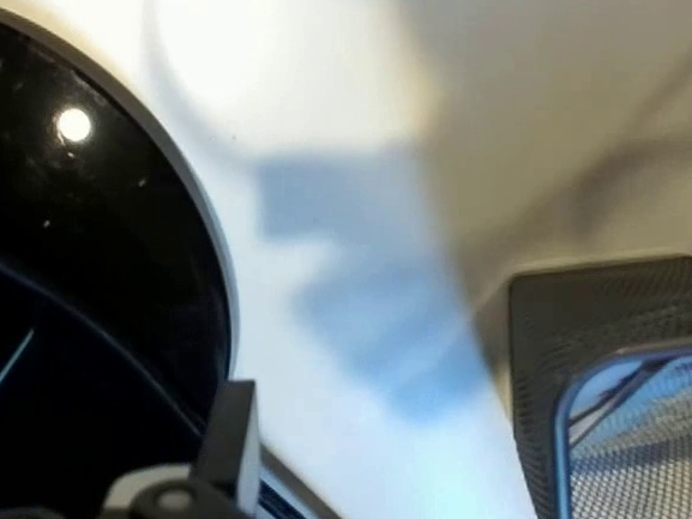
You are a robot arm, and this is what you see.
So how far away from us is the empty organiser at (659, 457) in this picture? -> 33.9 cm
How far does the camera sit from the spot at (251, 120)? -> 29.5 cm
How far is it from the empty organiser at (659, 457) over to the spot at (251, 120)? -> 20.1 cm
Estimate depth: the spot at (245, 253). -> 31.0 cm
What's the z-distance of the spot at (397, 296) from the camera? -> 31.9 cm
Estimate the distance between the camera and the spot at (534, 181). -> 30.9 cm
